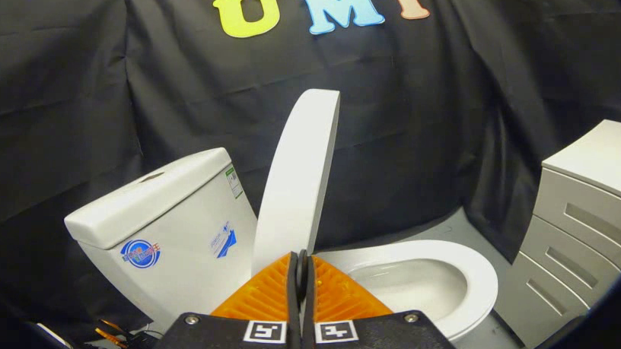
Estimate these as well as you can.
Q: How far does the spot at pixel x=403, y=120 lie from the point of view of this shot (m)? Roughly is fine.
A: Approximately 1.01 m.
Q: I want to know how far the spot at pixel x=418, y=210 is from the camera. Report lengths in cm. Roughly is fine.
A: The spot at pixel x=418, y=210 sits about 116 cm away.
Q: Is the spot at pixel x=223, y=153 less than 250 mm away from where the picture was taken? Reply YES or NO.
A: NO
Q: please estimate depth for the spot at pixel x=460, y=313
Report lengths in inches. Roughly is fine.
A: 11 in.
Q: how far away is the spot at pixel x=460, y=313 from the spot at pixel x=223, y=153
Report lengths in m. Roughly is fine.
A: It comes to 0.54 m.
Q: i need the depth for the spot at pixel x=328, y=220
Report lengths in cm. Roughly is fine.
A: Close to 111 cm.
